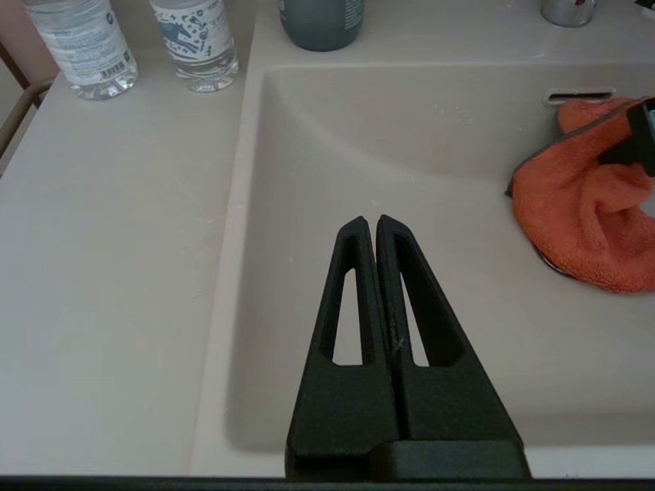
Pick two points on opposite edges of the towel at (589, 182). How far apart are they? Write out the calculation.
Actual span ≈ 18.1 cm
Edge pixels: (565, 103), (624, 292)
Span in pixels = √((624 - 565)² + (292 - 103)²) = 198 px
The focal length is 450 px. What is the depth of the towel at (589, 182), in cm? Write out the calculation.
Distance = focal length × actual span / span in pixels = 450 × 18.1 / 198 = 41.1 cm
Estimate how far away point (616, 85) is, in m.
0.403
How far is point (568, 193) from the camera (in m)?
0.395
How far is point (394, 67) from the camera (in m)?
0.394
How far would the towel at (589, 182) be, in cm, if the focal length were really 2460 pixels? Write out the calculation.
Distance = focal length × actual span / span in pixels = 2460 × 18.1 / 198 = 224.9 cm
